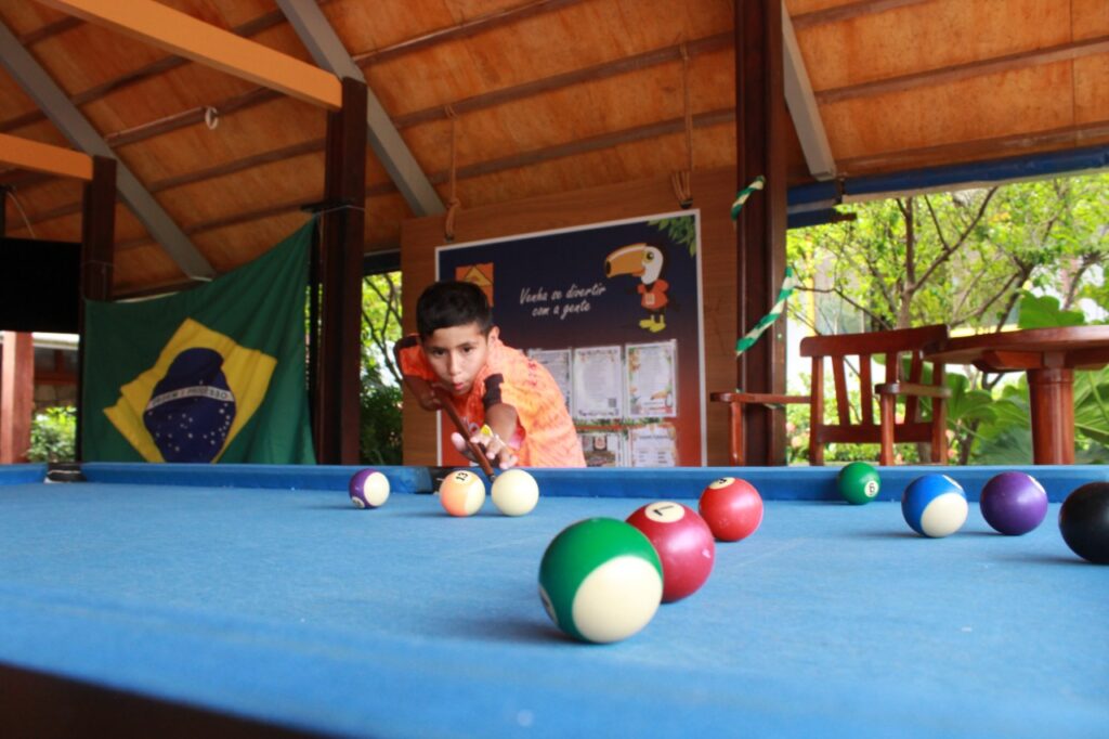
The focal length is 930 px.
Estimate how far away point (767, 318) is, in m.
3.992
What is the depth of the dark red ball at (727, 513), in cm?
131.4
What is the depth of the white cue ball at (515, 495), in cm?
175.5
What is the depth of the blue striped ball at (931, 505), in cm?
132.3
